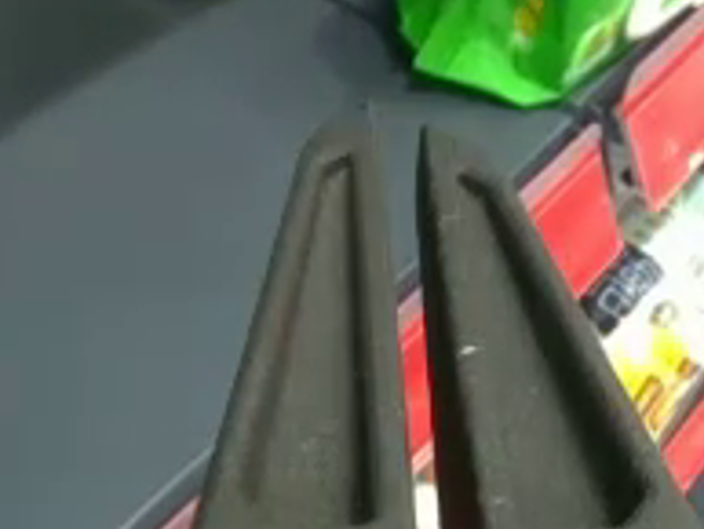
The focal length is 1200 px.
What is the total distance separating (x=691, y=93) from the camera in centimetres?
41.9

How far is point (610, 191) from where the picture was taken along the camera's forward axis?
0.395 meters

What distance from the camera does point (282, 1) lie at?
44.1 centimetres

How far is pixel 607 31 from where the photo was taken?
0.375 meters

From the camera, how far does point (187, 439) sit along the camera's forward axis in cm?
29.8

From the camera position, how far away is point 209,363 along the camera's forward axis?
0.315 m

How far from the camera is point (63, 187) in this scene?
1.207 feet

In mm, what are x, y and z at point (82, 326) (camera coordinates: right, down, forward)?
(-74, 17, 328)

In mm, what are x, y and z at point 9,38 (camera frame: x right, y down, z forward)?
(-124, -82, 431)

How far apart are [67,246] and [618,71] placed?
0.189m

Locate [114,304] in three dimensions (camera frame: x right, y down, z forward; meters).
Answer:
(-0.066, 0.011, 0.333)

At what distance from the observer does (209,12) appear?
438 mm

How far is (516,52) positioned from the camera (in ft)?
1.253
